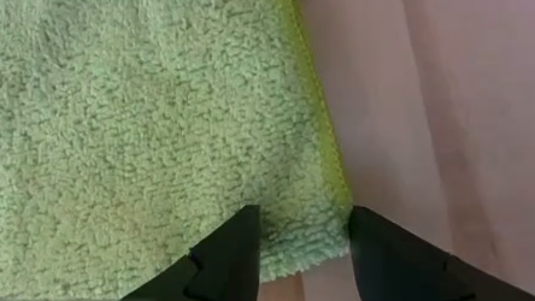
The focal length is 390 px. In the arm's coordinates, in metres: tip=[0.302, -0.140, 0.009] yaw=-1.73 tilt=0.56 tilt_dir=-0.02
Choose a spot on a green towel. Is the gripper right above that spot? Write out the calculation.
Green towel: pixel (104, 112)
Going straight down, the gripper lands at: (305, 222)
Offset right in the picture ≈ -0.061 m
Offset up in the picture ≈ 0.033 m
Picture right, in the arm's axes = (cos(yaw), sin(yaw)) = (cos(-1.73), sin(-1.73)) = (-0.159, -0.987)
Picture up, in the arm's axes = (-sin(yaw), cos(yaw)) = (0.987, -0.159)
Move = offset right × picture right + offset up × picture up = -0.061 × (-0.159, -0.987) + 0.033 × (0.987, -0.159) = (0.042, 0.055) m
Target = tip + move = (0.302, -0.140) + (0.042, 0.055) = (0.344, -0.085) m
Distance to move = √(0.042² + 0.055²) = 0.069 m
Lined up (within 0.02 m)? 0.069 ≥ 0.02, so no
